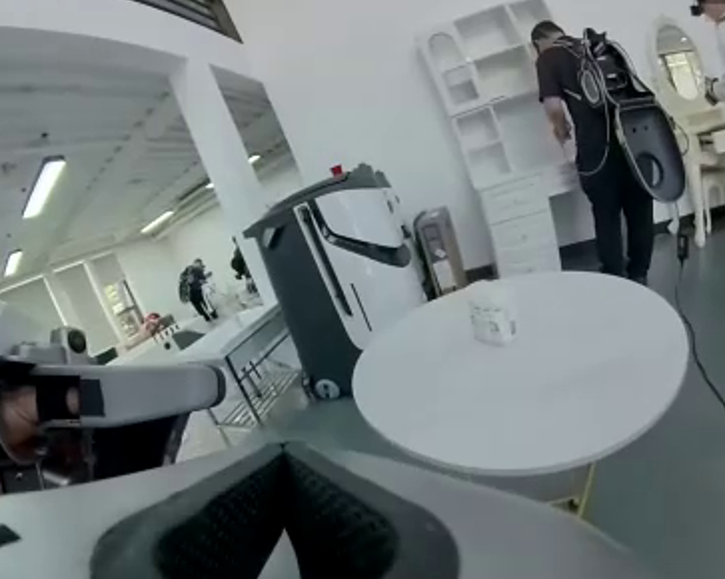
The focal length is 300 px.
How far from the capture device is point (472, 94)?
2.01 meters

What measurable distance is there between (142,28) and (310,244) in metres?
1.85

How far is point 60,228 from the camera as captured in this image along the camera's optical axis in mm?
3214

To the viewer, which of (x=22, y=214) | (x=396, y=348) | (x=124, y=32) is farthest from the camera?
(x=22, y=214)

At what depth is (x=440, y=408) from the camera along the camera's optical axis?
0.37m

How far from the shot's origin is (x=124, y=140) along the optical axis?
7.920 feet

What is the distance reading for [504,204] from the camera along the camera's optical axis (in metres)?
1.84

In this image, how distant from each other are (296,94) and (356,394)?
282.6 cm

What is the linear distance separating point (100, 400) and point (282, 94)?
120.63 inches

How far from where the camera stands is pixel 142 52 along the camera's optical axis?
128.6 cm

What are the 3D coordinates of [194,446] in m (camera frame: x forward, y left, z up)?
(1.749, 1.133, -1.126)

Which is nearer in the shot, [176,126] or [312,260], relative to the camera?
[312,260]

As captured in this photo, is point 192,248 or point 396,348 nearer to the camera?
point 396,348

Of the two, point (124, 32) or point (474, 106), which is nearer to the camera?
point (124, 32)

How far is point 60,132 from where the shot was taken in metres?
1.64

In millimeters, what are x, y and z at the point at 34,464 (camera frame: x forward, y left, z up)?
(92, 180, -104)

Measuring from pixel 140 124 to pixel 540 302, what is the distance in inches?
140.33

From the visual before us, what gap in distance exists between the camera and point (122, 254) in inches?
190.16

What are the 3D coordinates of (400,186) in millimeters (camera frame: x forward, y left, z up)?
(2527, -336, 859)

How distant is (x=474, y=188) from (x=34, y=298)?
7.04m

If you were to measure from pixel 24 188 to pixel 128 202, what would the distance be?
6.690 feet

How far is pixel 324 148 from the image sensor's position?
2566 mm

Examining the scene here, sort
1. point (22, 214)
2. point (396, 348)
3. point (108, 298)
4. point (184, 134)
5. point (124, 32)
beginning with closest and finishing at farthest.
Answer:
point (396, 348) < point (124, 32) < point (22, 214) < point (184, 134) < point (108, 298)
